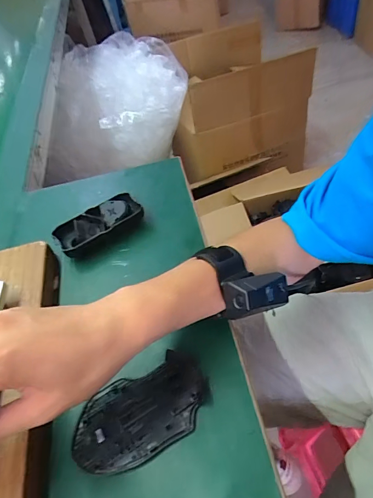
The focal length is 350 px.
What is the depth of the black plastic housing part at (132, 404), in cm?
30.7
